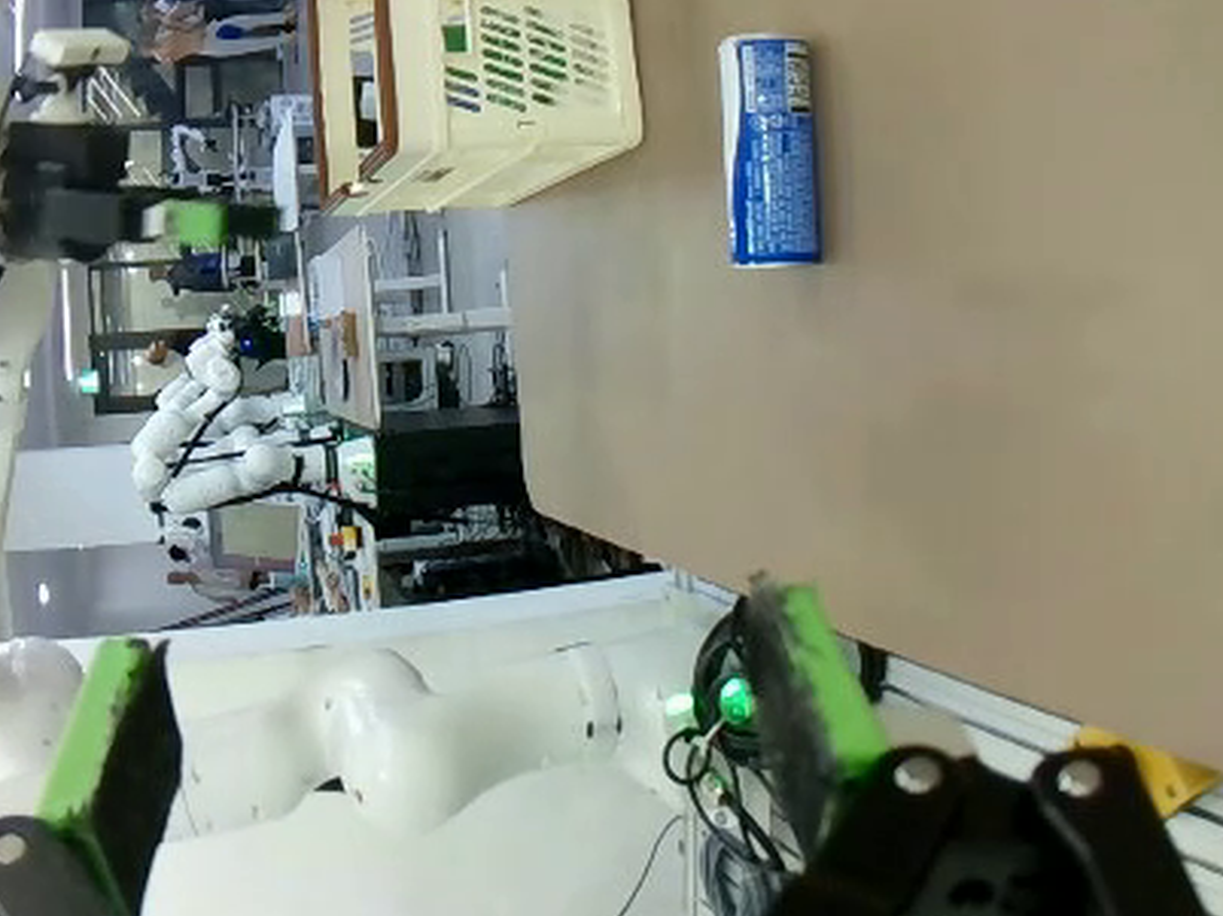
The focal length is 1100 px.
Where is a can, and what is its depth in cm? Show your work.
Position in the image: (765, 65)
Endpoints: (763, 33), (776, 261)
Size in the image = sqrt((776 - 763)^2 + (261 - 33)^2) = 228 px
Physical size: about 13.0 cm
Depth = focal length * physical size / size in the image = 1100 * 13.0 / 228 = 62.7 cm
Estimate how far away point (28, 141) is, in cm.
62.2
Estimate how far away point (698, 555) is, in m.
0.793
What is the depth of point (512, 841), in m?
1.271
